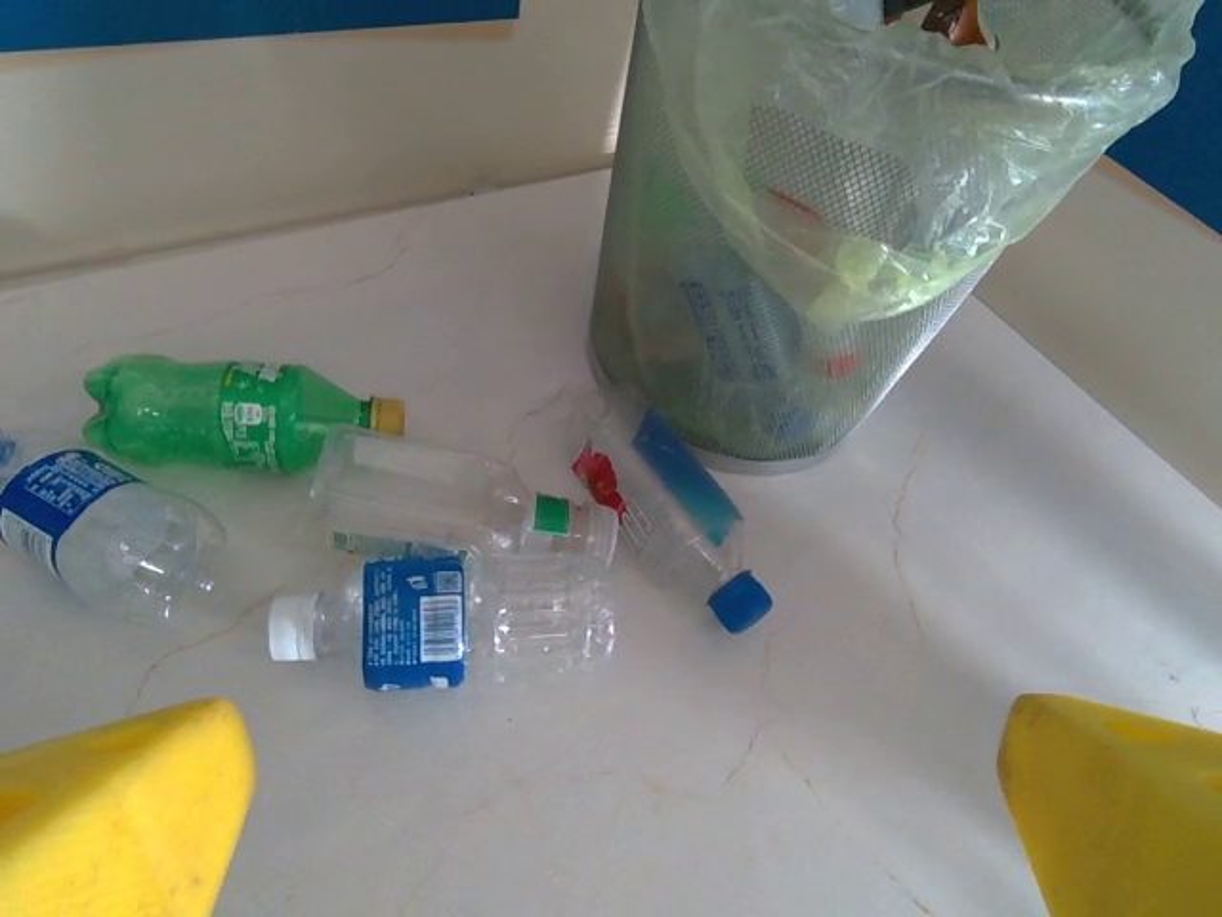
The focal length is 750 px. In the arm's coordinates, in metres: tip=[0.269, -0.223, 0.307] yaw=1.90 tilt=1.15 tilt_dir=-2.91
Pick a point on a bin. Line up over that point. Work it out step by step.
Bin: pixel (659, 251)
Spot straight below the gripper: below the image
Offset right in the image ≈ 0.055 m
Offset up in the image ≈ 0.316 m
Image right, in the arm's axes = (cos(yaw), sin(yaw)) = (cos(1.90), sin(1.90)) = (-0.323, 0.946)
Image up, in the arm's axes = (-sin(yaw), cos(yaw)) = (-0.946, -0.323)
Move = offset right · image right + offset up · image up = 0.055 · (-0.323, 0.946) + 0.316 · (-0.946, -0.323) = (-0.317, -0.050) m
Target = tip + move = (0.269, -0.223) + (-0.317, -0.050) = (-0.048, -0.273) m
Length of the move = √((-0.317)² + (-0.050)²) = 0.321 m
Lined up before moving (within 0.02 m)? 0.321 ≥ 0.02, so no
